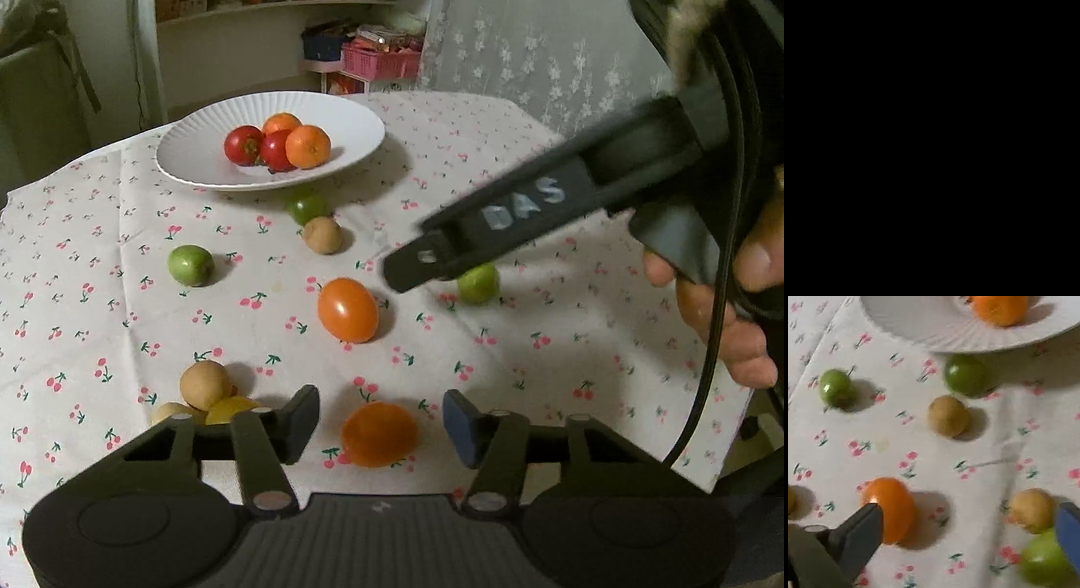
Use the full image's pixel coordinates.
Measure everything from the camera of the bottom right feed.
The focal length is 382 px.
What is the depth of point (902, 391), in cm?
27.7
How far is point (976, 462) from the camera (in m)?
0.234
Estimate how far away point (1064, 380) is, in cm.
25.7
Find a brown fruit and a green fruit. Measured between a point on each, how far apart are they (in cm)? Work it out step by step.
Brown fruit: pixel (1031, 509), depth: about 19.5 cm
Green fruit: pixel (1043, 566), depth: about 17.6 cm
Offset across the image: about 2.5 cm
Depth offset = 19.5 - 17.6 = 1.9 cm
Straight-line distance = sqrt(offset across the image^2 + depth offset^2) = sqrt(2.5^2 + 1.9^2) = 3.1 cm
